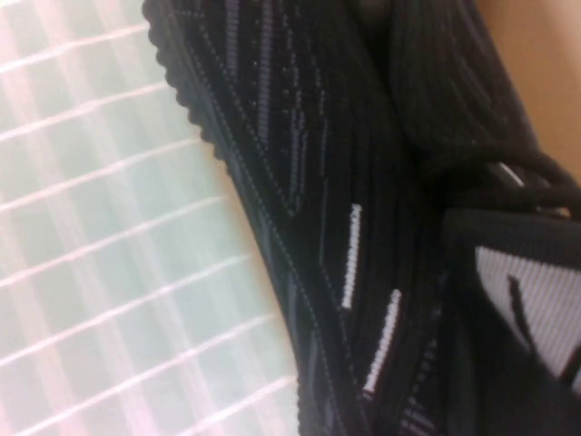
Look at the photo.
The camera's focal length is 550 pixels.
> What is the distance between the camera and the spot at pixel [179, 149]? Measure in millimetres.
424
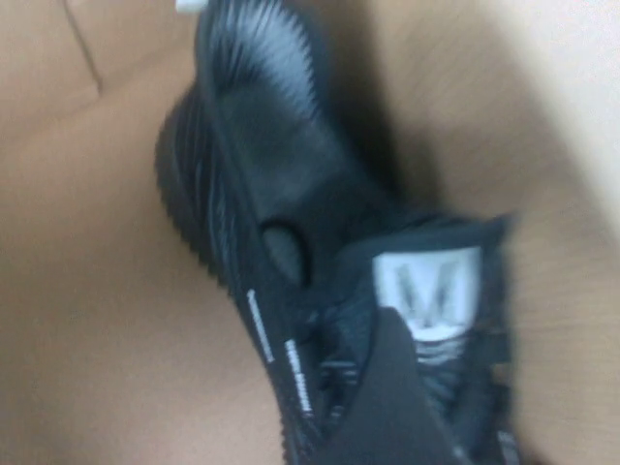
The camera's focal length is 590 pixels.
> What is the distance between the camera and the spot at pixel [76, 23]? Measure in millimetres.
229
